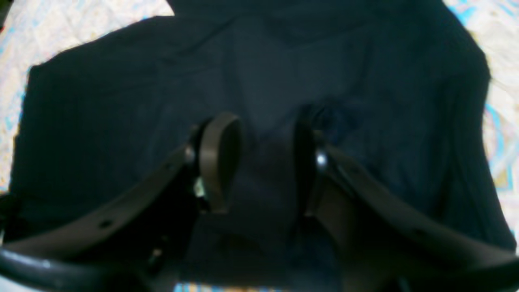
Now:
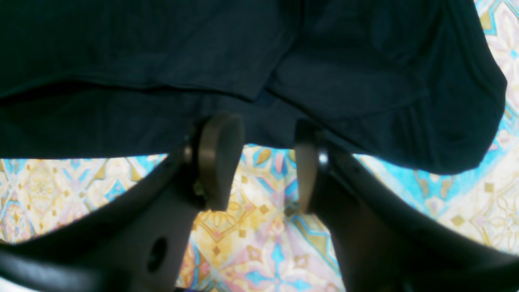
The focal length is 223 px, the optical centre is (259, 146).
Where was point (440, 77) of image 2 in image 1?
[459, 230]
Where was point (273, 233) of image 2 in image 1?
out of view
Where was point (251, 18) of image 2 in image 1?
[270, 156]
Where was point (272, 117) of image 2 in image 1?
[292, 253]
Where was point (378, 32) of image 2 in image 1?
[390, 179]
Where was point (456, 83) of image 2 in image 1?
[477, 238]
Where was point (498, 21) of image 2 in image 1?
[512, 178]
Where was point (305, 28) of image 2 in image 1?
hidden
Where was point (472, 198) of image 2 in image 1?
out of view
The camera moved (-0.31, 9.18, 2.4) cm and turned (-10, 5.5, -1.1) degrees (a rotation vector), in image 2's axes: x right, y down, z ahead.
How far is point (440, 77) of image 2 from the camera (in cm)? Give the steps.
Same point in image 1: (459, 230)
Lens distortion: small
Corrected for the turn = (459, 230) rotated by (10, -5.5, 1.1) degrees = (414, 187)
Disparity in y = 187 − 77 = 110 px
Pixels from centre = 187 − 146 = 41 px
Depth = (focal length × move down − pixels from centre × move ahead) / disparity = (223 × 9.18 − 41 × 2.4) / 110 = (2047.14 − 98.4) / 110 = 1948.74 / 110 = 17.7 cm
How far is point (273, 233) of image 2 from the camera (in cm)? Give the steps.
Same point in image 1: out of view, so can't triangulate
Depth ≈ 20.7 cm
